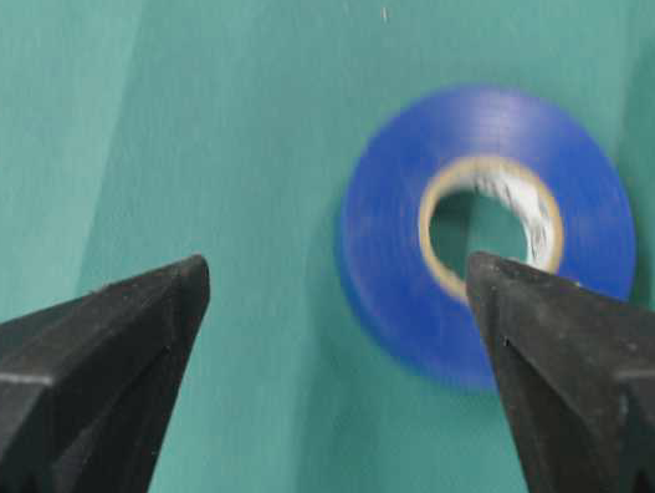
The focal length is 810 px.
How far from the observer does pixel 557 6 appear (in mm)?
237

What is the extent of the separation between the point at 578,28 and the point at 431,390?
0.375 ft

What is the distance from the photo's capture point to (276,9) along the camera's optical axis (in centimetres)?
22.8

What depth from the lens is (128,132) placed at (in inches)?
8.50

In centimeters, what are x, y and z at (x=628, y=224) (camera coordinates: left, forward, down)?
(-7.6, 20.4, -0.6)

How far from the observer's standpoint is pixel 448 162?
203 mm

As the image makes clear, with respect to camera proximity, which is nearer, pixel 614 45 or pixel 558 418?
pixel 558 418

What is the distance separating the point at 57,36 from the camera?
0.220 metres

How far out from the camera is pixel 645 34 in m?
0.238

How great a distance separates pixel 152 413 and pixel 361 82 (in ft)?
0.416

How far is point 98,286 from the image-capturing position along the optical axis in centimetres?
20.7

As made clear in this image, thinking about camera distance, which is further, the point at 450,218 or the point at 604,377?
the point at 450,218

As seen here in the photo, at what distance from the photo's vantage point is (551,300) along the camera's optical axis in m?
0.116

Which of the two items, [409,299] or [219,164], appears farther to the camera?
[219,164]

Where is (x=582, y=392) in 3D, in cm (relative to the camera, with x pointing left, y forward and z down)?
(-3.1, 9.9, 1.8)

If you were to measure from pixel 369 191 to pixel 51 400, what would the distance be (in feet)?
0.396

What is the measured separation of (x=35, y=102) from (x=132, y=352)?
0.124m

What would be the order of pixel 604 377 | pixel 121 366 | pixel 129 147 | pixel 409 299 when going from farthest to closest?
pixel 129 147
pixel 409 299
pixel 121 366
pixel 604 377

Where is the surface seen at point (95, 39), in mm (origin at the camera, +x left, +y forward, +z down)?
(63, 221, -56)

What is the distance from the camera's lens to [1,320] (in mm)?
203

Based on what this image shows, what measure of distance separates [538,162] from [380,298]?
0.054 m

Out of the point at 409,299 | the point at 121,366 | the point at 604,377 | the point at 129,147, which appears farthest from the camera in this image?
the point at 129,147
